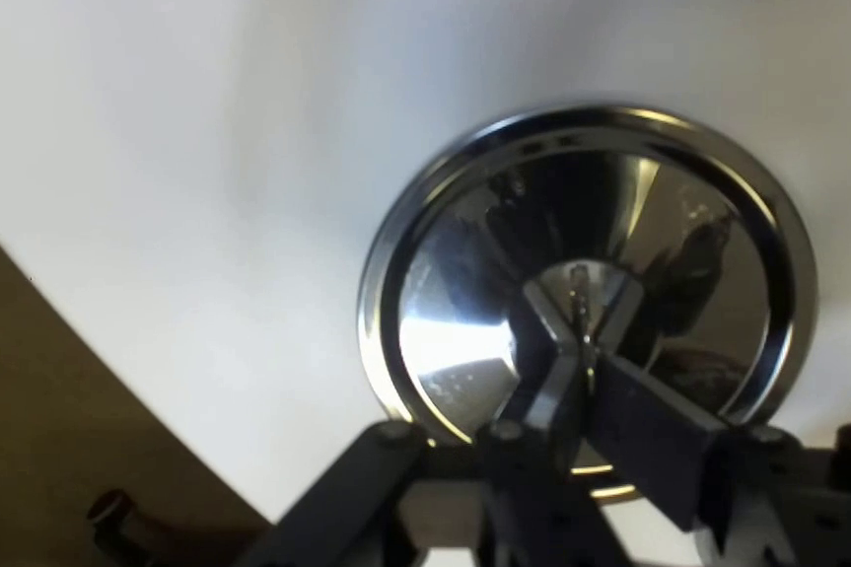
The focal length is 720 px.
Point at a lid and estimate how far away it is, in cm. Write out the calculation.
Pixel: (591, 194)
Endpoints: (362, 283), (812, 254)
Span in the image = √((812 - 362)² + (283 - 254)²) = 451 px
True span ≈ 9.6 cm
Distance from the camera = focal length · true span / span in the image = 720 · 9.6 / 451 = 15.3 cm
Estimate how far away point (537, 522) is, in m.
0.097
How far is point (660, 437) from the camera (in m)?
0.140
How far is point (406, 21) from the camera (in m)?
0.137
